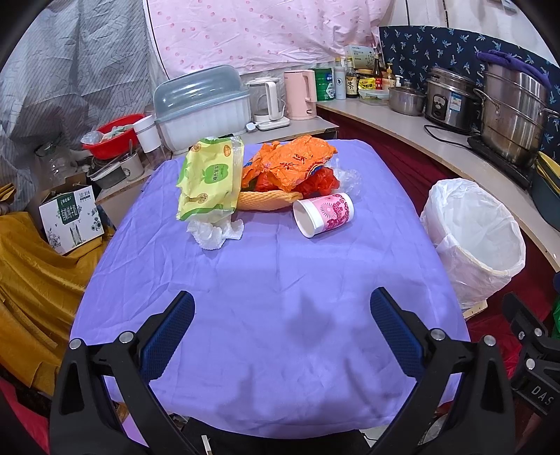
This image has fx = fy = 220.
Printing this photo line by line beginning at the top, would the orange wrapper start printing earlier than the crumpled white tissue?
A: no
B: yes
B
Coming at the yellow-green wipes pack from the side opposite the pink paper cup: is that the left or right in the camera image?
A: left
B: right
A
Wiping the photo from its right edge toward its left edge, which gets reached sooner, the pink paper cup or the yellow-green wipes pack?
A: the yellow-green wipes pack
B: the pink paper cup
B
